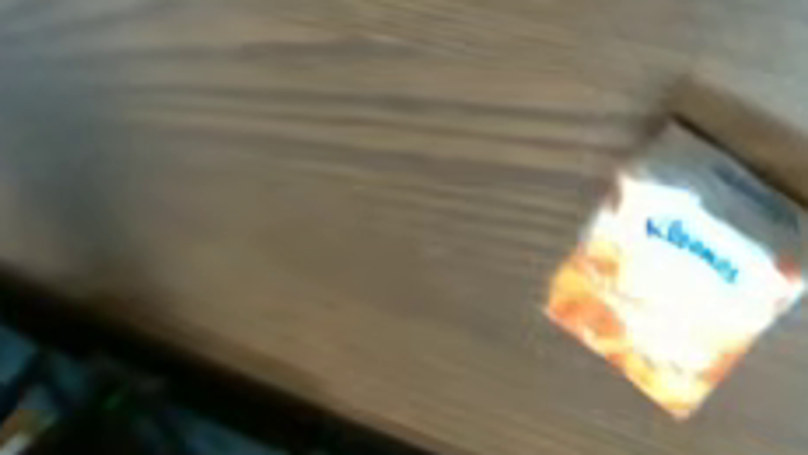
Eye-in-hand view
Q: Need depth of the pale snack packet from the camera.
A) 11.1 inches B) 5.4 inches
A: A
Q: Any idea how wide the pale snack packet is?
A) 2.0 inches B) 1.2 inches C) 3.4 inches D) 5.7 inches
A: A
